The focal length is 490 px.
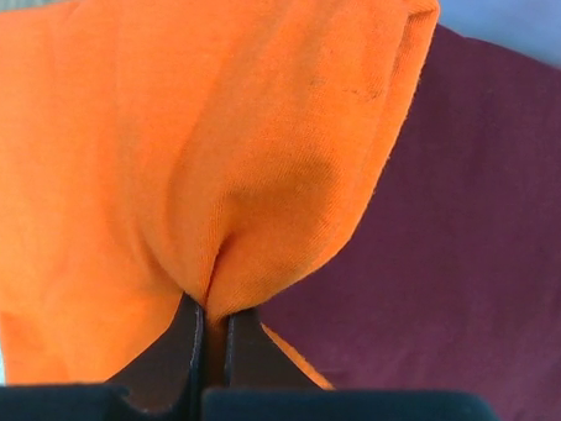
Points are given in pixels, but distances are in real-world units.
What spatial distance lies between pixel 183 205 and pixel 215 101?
2.9 centimetres

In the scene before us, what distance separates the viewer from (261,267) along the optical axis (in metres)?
0.113

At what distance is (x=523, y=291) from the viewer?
0.277m

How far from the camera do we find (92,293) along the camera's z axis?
162 millimetres

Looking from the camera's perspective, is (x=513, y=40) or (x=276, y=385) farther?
(x=513, y=40)

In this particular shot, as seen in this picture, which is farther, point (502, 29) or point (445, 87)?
point (502, 29)

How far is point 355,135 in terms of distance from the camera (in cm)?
11.2

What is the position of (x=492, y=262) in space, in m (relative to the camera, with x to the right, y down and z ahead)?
(0.114, 0.028, 0.270)

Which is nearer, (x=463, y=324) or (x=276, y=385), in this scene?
(x=276, y=385)

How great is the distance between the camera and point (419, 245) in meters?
0.253

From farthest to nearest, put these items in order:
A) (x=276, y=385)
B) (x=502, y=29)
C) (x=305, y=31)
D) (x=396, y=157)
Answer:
(x=502, y=29)
(x=396, y=157)
(x=305, y=31)
(x=276, y=385)

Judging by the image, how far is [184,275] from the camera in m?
0.124

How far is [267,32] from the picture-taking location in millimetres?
125

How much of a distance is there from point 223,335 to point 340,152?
0.048 m

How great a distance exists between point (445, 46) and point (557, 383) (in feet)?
0.685

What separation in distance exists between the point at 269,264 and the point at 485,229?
19.1 centimetres

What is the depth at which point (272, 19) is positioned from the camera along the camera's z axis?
0.126 m

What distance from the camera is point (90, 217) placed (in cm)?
16.1

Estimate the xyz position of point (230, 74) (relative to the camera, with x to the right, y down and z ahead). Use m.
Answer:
(-0.013, -0.035, 0.128)

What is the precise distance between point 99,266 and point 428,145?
0.172 m

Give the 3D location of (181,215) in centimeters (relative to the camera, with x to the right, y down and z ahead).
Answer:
(-2.6, 0.1, 12.6)

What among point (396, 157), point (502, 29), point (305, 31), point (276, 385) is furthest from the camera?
point (502, 29)

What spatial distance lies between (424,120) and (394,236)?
61 mm
